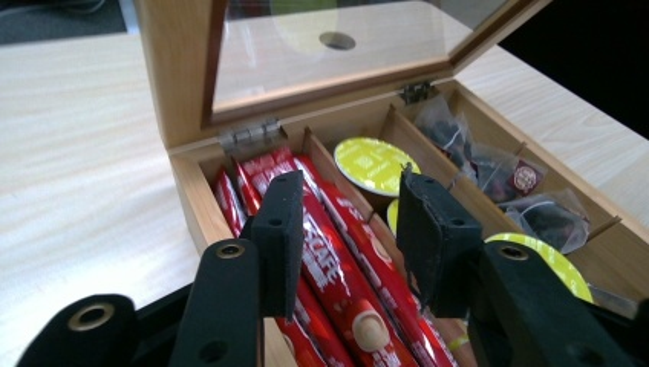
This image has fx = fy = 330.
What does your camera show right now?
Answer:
My black gripper fingers are above an open wooden box with compartments holding red stick sachets, round yellow-green lidded items and small clear bags.
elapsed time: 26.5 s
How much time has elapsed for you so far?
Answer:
26.5 s have elapsed.
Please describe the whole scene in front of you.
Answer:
An open wooden box with a hinged, clear-windowed lid sits on a pale wood-grain table. Its compartments hold shiny red stick sachets, round items with yellow-green tops and see-through bags with dark contents. My two black gripper fingers reach in from the bottom of the view.
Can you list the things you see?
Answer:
I see a wooden box with a clear-windowed lid, red stick sachets, round yellow-green lids, small see-through bags, a light wooden table and my black gripper.
How far apart are point column 48, row 208 and the glossy red stick sachets at column 337, row 260 in real space, point to point (metres)?
Answer:
Roughly 0.211m
How far does point column 69, row 227 lie from the point of view of this shot (metres)?
Answer:
Roughly 0.219m
